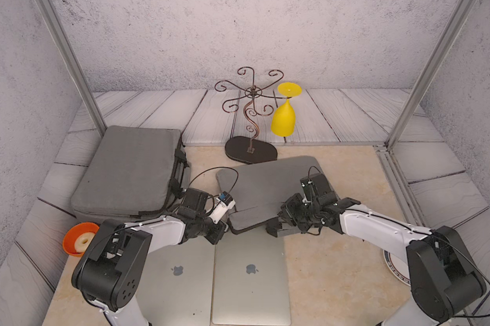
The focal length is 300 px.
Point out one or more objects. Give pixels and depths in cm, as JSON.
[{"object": "brown wire cup stand", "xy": [251, 149], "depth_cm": 118.0}, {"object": "yellow plastic goblet", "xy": [283, 115], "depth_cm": 97.9}]
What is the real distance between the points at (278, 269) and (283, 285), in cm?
5.0
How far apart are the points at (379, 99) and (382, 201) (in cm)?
38.3
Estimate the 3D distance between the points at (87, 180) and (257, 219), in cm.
58.4
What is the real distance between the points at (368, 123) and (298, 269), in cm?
67.6
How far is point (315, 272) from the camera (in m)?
0.89
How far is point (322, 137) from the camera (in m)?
1.26
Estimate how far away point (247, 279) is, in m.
0.87
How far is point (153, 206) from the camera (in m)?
0.95
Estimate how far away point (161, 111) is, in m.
1.15
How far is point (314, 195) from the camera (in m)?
0.74
